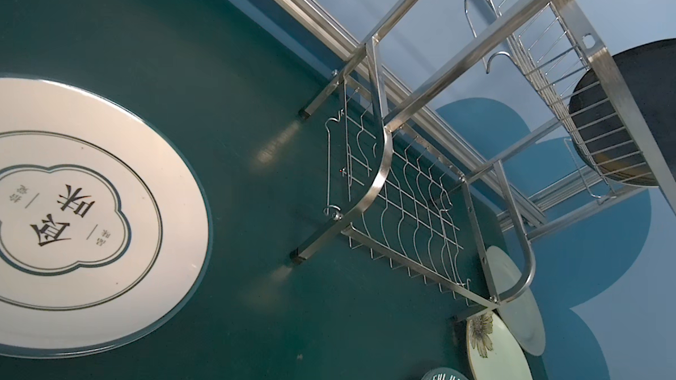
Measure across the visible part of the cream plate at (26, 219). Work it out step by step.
Physical size ≈ 18.4 cm
Edge pixels: (1, 353), (49, 81)
Size in pixels = sqrt((49 - 1)^2 + (353 - 81)^2) = 276 px
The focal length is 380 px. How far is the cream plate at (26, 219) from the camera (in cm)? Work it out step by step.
Depth = focal length * physical size / size in pixels = 380 * 18.4 / 276 = 25.3 cm
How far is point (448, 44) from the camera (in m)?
0.646
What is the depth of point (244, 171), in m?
0.408
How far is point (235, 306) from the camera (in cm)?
33.7
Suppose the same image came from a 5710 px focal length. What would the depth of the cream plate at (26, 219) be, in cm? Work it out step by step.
Depth = focal length * physical size / size in pixels = 5710 * 18.4 / 276 = 380.7 cm
